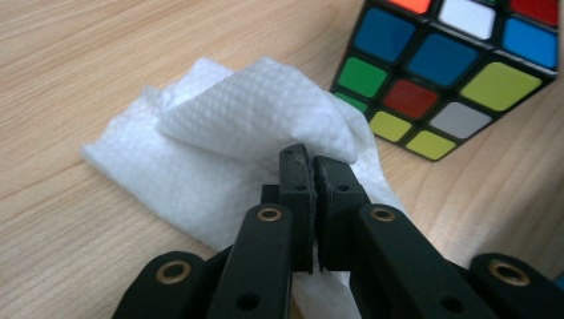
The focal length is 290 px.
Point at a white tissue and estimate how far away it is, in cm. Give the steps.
Position in the image: (189, 148)
Edge pixels: (110, 177), (364, 119)
Span in pixels = √((364 − 110)² + (177 − 119)²) = 261 px
Physical span ≈ 9.4 cm
Depth = focal length × physical span ÷ span in pixels = 290 × 9.4 ÷ 261 = 10.4 cm
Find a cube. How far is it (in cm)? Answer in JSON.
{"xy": [448, 60], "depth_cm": 8.4}
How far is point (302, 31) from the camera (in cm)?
15.0
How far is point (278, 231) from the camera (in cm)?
6.2
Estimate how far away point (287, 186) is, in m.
0.07
